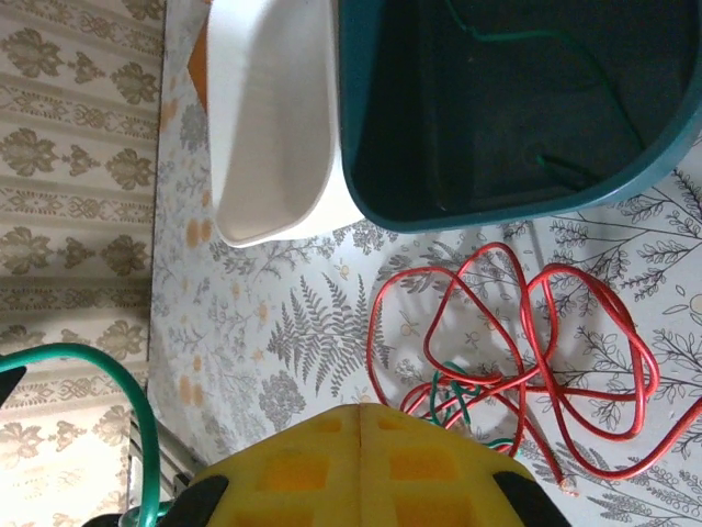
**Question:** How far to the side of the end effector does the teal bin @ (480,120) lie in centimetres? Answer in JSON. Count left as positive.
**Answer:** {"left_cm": -7.4}

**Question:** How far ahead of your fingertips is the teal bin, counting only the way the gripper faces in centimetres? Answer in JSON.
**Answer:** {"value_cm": 18.9}

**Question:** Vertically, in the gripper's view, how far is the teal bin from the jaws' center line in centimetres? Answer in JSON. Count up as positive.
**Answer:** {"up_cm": 4.2}

